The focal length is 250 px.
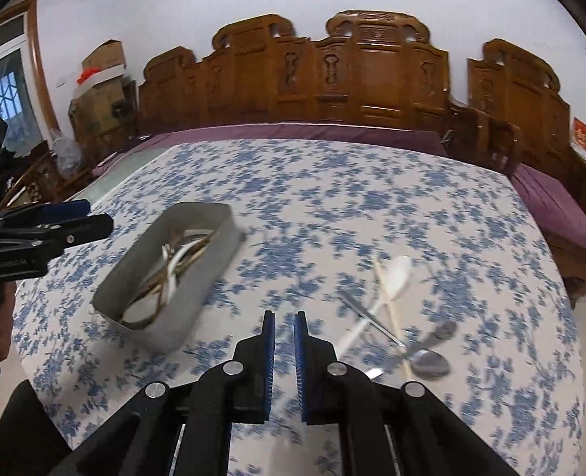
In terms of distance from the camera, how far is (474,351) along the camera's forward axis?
19.3 centimetres

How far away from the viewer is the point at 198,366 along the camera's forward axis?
8.54 inches

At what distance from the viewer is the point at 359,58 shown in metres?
0.98

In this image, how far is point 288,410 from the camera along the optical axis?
0.18m

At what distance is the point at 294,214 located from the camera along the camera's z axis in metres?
0.40

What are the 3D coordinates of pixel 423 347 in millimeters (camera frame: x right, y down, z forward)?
(133, 107, 211)

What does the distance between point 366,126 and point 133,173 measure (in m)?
1.02

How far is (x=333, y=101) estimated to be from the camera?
1.14 meters

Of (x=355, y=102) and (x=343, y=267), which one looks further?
(x=355, y=102)

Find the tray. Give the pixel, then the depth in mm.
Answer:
(196, 284), 260 mm

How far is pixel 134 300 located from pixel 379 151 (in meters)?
0.60

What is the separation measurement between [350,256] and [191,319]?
0.687ft

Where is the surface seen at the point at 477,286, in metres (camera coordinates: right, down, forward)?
(0.238, 0.056, 0.255)

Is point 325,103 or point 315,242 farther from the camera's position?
point 325,103

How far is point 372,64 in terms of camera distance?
979mm

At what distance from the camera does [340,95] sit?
111.3 centimetres

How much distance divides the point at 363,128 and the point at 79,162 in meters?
1.92

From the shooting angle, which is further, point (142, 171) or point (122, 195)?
point (142, 171)
